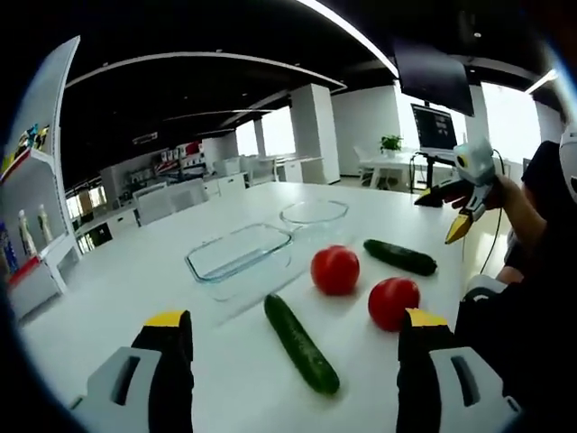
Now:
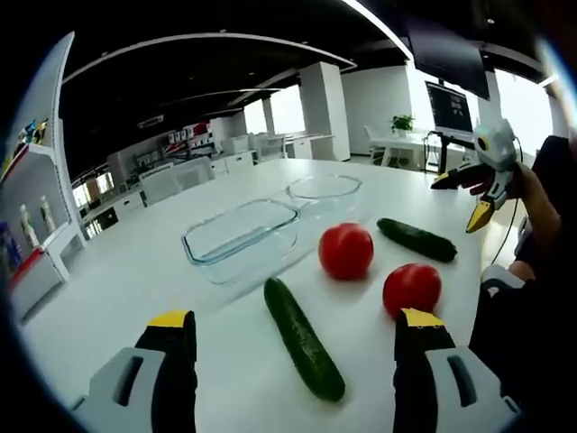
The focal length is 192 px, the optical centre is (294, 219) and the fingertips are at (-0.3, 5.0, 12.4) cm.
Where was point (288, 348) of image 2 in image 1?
[288, 352]
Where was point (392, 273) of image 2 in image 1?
[376, 287]
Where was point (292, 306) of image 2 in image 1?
[290, 317]
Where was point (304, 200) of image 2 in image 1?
[296, 225]
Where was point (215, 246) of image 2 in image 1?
[217, 266]
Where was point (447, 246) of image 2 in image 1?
[428, 261]
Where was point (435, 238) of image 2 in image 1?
[416, 255]
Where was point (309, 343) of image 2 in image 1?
[307, 347]
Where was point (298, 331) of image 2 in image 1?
[297, 337]
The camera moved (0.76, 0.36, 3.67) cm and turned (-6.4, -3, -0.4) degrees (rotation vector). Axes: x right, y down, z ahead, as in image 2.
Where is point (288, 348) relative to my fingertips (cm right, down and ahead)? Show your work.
Match in image 1: (288, 352)
Lens distortion: too large to triangulate
Depth by eye ≈ 14.9 cm
Right of the camera ≈ -0.6 cm
Down from the camera ≈ 12.0 cm
Offset = (right, down, depth) − fingertips = (-0.6, 12.0, 14.9) − (-0.3, 5.0, 12.4) = (-0.3, 7.0, 2.5) cm
Between the fingers? no
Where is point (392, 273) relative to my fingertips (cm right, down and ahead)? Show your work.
Match in image 1: (376, 287)
Lens distortion: too large to triangulate
Depth by eye ≈ 17.9 cm
Right of the camera ≈ 10.4 cm
Down from the camera ≈ 5.8 cm
Offset = (right, down, depth) − fingertips = (10.4, 5.8, 17.9) − (-0.3, 5.0, 12.4) = (10.7, 0.8, 5.5) cm
Between the fingers? no
